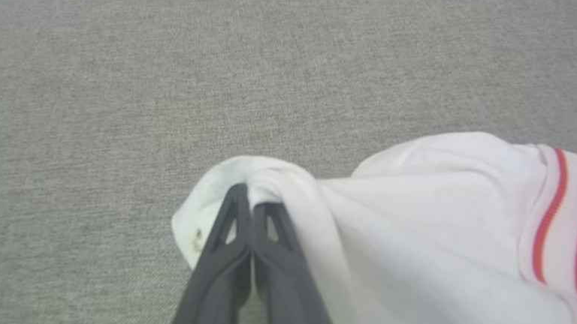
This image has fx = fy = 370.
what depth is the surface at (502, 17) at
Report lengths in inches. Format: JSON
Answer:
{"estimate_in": 8.1}
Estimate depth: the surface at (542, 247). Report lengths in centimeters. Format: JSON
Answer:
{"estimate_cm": 12.8}
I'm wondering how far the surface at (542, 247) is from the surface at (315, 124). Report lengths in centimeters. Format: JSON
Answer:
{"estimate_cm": 9.6}
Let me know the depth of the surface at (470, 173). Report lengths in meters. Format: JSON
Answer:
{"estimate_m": 0.142}
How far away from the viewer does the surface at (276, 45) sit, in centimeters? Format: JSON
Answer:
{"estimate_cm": 19.5}
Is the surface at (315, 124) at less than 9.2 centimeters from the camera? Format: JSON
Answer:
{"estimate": false}
